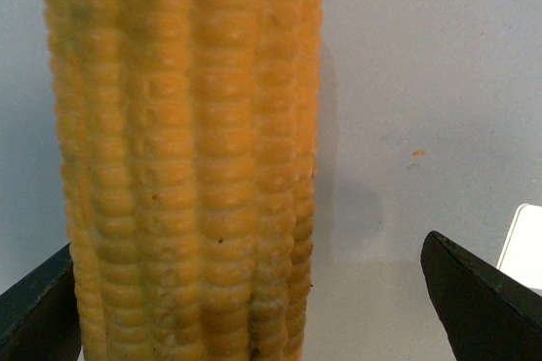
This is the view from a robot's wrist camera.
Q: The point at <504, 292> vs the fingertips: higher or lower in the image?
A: Lower.
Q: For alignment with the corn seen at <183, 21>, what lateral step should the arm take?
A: 1.5 cm to the left.
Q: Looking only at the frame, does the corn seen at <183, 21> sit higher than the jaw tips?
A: Yes.
